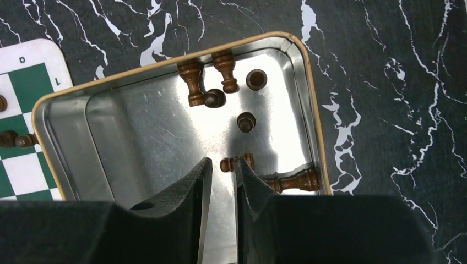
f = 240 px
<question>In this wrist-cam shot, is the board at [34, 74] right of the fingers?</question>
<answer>No</answer>
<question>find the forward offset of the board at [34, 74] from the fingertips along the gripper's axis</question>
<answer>9.3 centimeters</answer>
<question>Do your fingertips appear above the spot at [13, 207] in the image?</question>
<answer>Yes</answer>
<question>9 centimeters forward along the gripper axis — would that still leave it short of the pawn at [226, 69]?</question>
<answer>No</answer>
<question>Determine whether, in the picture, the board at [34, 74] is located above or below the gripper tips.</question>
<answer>Above</answer>
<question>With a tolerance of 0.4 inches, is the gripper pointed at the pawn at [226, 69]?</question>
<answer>No</answer>
